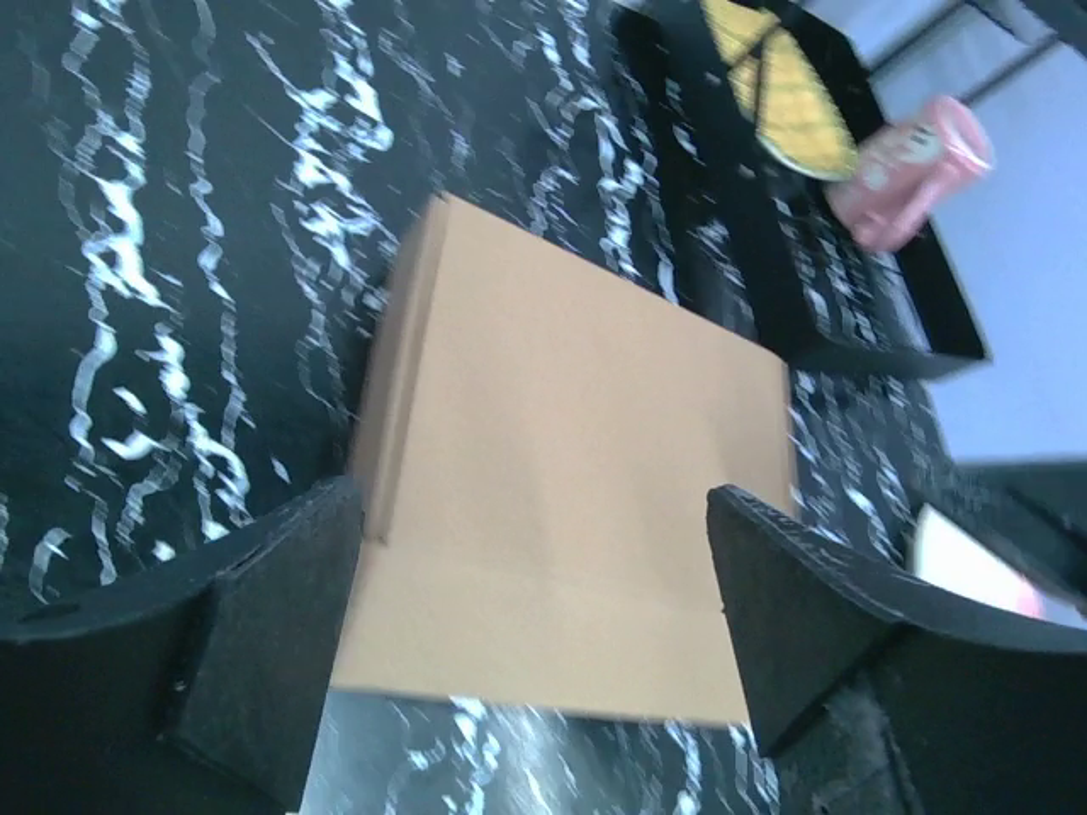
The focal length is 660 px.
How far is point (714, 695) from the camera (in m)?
0.35
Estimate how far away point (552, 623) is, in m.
0.30
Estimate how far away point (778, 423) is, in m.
0.43
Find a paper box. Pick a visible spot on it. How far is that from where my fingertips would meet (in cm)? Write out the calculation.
Where the fingertips would meet: at (537, 499), depth ≈ 14.9 cm
Paper box: at (552, 423), depth ≈ 32.4 cm
Forward = object depth − fingertip depth = 32.4 − 14.9 = 17.5 cm
Right of the fingertips ≈ 0.5 cm
Down from the fingertips ≈ -1.4 cm
Straight-line distance = √(forward² + right² + down²) = √(17.5² + 0.5² + (-1.4)²) = 17.6 cm
